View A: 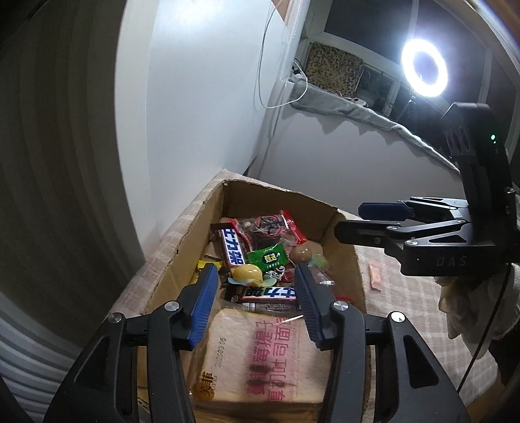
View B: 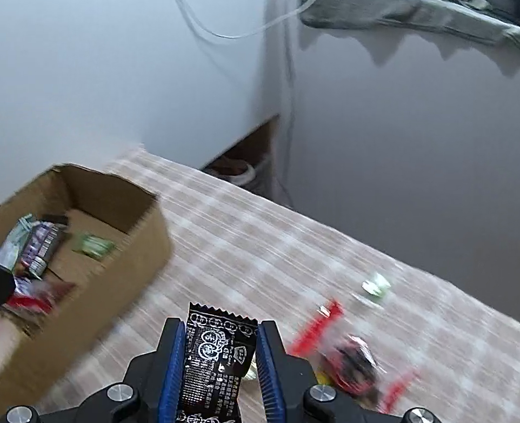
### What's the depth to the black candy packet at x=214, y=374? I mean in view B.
0.107 m

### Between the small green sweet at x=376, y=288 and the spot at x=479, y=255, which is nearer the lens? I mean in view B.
The small green sweet at x=376, y=288

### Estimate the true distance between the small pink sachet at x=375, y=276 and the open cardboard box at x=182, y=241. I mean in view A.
0.268 m

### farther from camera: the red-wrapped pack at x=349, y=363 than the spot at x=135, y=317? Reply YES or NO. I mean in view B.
NO

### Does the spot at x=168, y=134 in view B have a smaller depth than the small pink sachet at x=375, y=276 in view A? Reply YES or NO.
NO

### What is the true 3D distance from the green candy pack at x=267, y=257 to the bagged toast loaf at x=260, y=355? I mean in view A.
0.111 m

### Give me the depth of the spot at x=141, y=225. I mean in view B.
0.230 m

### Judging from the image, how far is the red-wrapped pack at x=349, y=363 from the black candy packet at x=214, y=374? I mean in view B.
0.111 m

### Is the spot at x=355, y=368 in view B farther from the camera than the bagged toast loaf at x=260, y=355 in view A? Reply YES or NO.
YES

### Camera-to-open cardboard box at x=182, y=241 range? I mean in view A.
0.164 m

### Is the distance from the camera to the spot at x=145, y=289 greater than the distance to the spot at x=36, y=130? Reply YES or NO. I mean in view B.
NO

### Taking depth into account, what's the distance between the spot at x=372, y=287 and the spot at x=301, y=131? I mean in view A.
0.609 m

